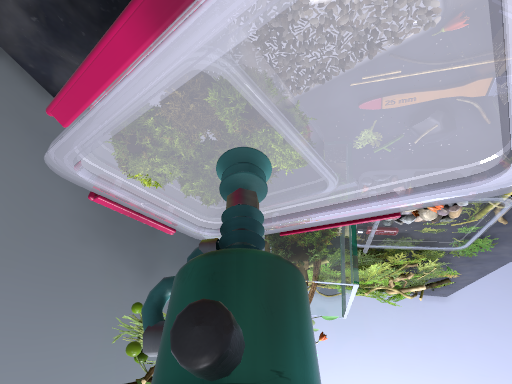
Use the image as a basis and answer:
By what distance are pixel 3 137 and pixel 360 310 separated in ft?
3.700

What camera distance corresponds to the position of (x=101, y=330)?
0.454m

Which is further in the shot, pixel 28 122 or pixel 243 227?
pixel 28 122

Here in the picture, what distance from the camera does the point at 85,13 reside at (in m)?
0.261

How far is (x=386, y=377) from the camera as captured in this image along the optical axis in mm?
935

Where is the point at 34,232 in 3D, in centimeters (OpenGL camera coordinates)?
(-28.0, -5.1, -35.2)

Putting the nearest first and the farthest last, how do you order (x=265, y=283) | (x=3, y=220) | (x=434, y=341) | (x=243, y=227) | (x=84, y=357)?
(x=265, y=283) < (x=243, y=227) < (x=3, y=220) < (x=84, y=357) < (x=434, y=341)

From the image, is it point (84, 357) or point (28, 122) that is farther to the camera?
point (84, 357)

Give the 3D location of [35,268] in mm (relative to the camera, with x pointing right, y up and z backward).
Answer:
(-280, -97, -353)

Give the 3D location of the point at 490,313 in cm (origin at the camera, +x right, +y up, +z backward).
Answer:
(81.1, -42.0, -96.0)

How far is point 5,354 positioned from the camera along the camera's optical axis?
1.049 ft

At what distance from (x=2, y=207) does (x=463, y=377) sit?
1256mm

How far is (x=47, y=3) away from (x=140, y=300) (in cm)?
48.7

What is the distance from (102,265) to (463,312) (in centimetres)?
115.4

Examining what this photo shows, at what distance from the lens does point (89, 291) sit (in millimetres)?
432

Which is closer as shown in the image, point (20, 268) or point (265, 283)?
point (265, 283)

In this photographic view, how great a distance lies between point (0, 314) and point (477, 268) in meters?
0.946

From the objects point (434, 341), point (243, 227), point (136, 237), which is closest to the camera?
point (243, 227)

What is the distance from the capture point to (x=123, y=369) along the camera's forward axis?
502 mm

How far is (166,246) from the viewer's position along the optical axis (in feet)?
2.086

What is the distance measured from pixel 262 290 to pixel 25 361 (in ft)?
1.435

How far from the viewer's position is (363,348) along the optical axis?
0.990m

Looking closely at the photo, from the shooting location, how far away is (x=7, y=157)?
0.322m
